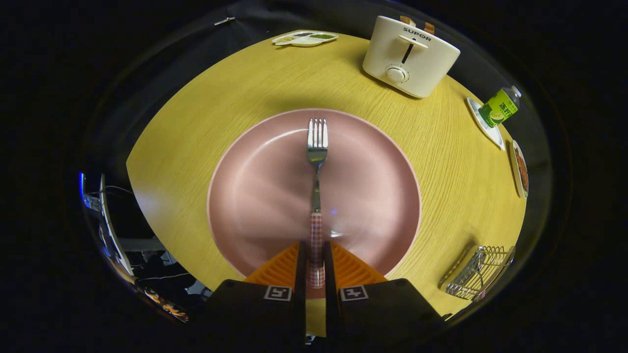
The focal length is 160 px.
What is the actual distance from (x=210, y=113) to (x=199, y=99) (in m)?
0.08

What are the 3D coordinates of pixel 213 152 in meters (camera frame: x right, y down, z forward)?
(-0.133, -0.045, 0.171)

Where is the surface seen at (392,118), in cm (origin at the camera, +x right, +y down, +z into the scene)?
(10.1, -10.1, 18.7)

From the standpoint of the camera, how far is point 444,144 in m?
0.18

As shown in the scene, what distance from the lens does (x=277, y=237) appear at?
0.14 m

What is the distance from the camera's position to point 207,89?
20.6 cm

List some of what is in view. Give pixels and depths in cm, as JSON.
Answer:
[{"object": "plate", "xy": [255, 196], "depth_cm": 14.8}]

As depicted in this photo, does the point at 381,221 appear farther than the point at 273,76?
No

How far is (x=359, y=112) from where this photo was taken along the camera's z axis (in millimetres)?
188

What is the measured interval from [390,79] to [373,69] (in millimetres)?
37

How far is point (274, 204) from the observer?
148mm

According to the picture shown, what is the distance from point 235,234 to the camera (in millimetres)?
134

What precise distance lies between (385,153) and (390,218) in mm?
77

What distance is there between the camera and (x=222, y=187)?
13.3 cm

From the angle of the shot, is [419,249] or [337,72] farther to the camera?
[337,72]

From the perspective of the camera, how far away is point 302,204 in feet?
0.49

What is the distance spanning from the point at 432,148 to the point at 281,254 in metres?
0.23

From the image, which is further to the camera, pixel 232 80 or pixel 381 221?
pixel 232 80
